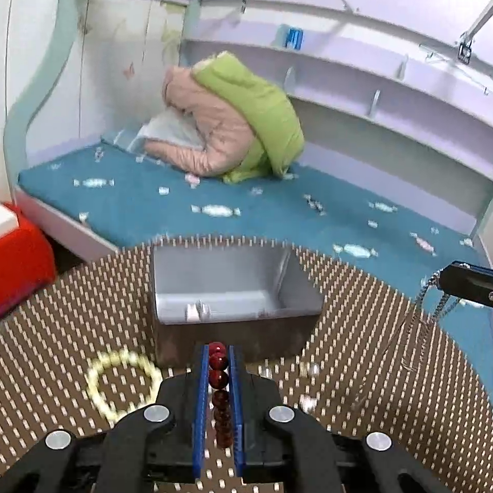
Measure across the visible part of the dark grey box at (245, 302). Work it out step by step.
True size ≈ 16.8 cm
Edges: (151, 307), (323, 299)
Size in the image = √((323 − 151)² + (307 − 299)²) = 172 px
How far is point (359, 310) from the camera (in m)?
0.362
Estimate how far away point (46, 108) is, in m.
1.124
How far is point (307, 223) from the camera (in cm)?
111.9
